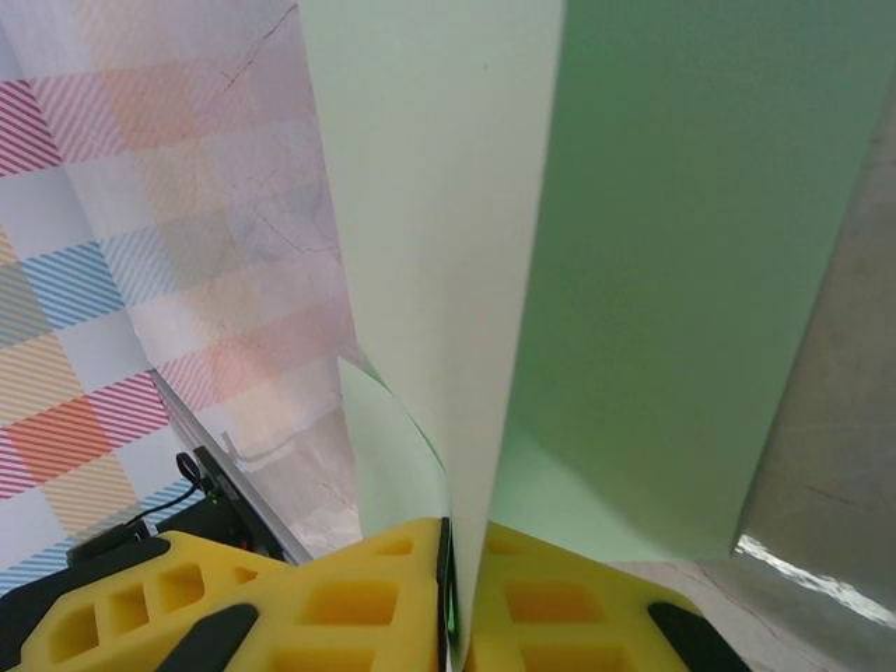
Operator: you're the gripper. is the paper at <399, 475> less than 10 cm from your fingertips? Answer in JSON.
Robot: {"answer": true}
